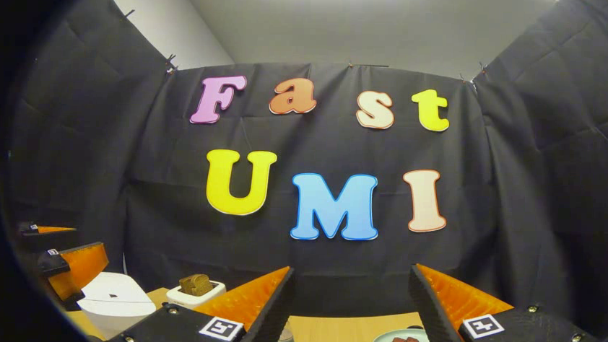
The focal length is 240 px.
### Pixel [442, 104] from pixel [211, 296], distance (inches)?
54.2

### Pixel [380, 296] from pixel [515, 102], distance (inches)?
45.0

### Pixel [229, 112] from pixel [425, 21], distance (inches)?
80.2

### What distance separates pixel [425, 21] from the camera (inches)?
61.0

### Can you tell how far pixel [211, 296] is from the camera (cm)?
52.9

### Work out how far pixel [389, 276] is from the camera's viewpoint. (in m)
0.763

